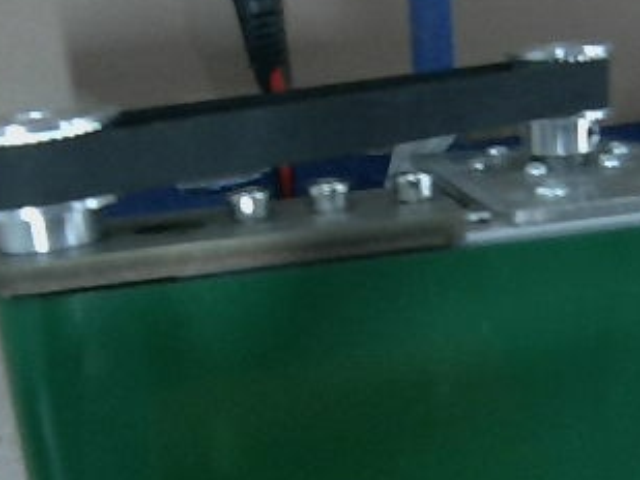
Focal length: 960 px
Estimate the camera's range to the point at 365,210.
Depth: 6.5 inches.

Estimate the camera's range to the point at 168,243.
Depth: 6.2 inches.

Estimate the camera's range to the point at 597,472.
Depth: 7.0 inches.

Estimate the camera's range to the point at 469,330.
Depth: 6.6 inches.

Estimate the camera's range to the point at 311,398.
Depth: 6.5 inches.

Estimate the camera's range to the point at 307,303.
Depth: 6.3 inches.

